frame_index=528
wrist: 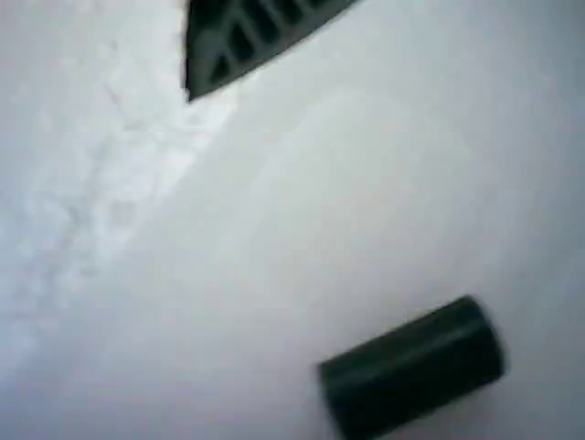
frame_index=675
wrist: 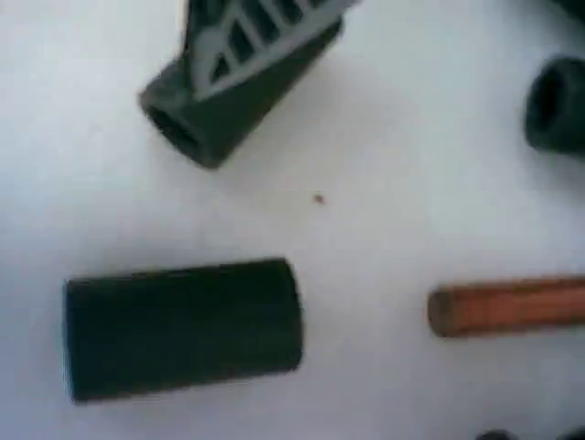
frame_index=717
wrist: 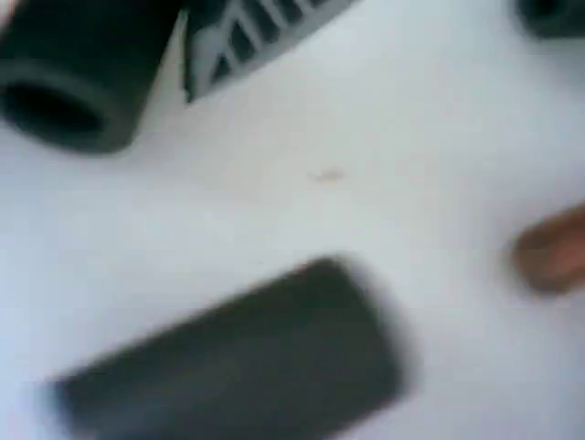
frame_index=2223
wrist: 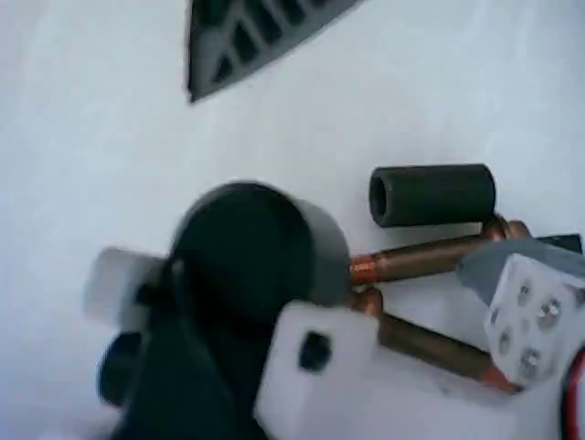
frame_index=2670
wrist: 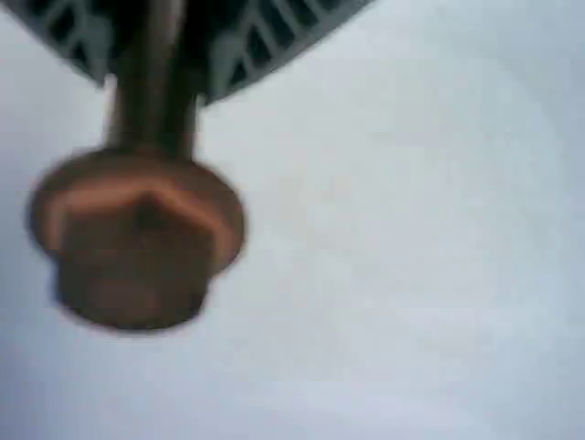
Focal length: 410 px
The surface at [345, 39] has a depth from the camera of 5.9 inches.
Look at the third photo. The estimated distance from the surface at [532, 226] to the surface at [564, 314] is 1.4 inches.
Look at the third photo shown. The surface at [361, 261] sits 5.7 inches from the camera.
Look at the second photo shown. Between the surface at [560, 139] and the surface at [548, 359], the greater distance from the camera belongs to the surface at [548, 359].
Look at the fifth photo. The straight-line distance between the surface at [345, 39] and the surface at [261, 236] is 3.5 inches.
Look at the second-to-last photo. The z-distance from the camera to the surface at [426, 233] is 10.2 inches.
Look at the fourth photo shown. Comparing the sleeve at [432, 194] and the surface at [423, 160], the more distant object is the surface at [423, 160].
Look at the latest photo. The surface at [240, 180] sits 6.9 inches from the camera.
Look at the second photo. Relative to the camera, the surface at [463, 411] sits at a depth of 7.2 inches.
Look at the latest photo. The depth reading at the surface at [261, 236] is 7.4 inches.
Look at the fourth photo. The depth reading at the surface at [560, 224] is 10.0 inches.
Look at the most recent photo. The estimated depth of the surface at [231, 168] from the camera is 6.8 inches.
